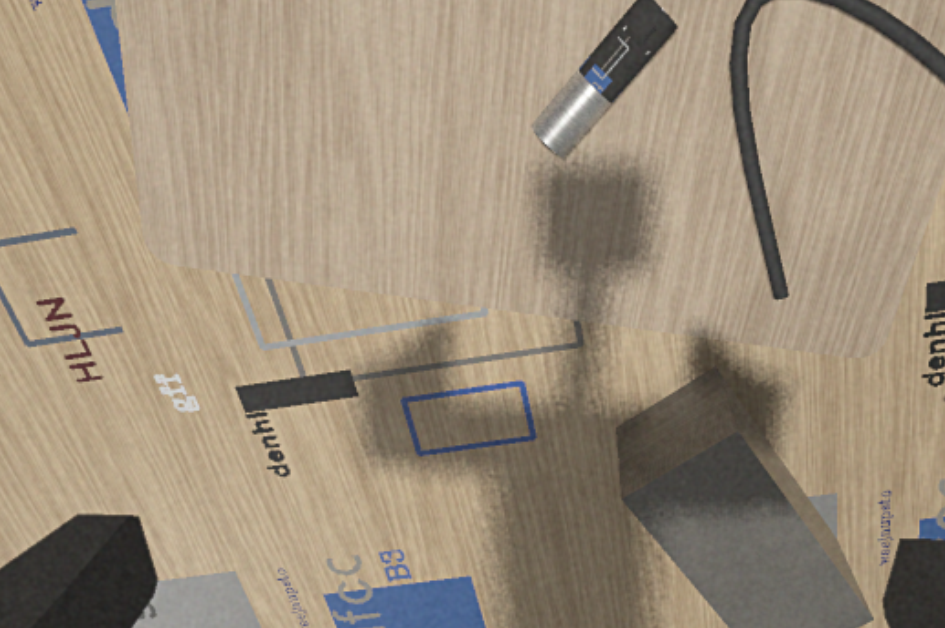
In the gripper's forward direction, the gap from the tips to the block at (737, 523) measures 203 mm.
The camera sees point (803, 128) at a depth of 326 mm.
The alignment correction needed for the battery at (604, 75) in the gripper frame is 13 mm right and 27 mm up.
To be level with the battery at (604, 75), the gripper must still advance 251 mm.
Relative to my fingers, the block at (737, 523) is on my right.
The alignment correction needed for point (803, 128) in the gripper frame is 96 mm right and 5 mm up.
Measured against the claw, point (613, 482) lies right.
Ignoring sideways offset, point (613, 482) is ahead of the fingertips along the tool axis by 265 mm.
